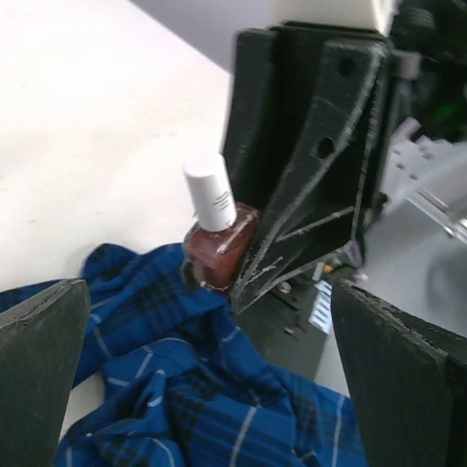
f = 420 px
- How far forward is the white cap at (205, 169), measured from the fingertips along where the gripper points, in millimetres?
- roughly 38 millimetres
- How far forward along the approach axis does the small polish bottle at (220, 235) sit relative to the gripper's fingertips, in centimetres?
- roughly 3.3 centimetres
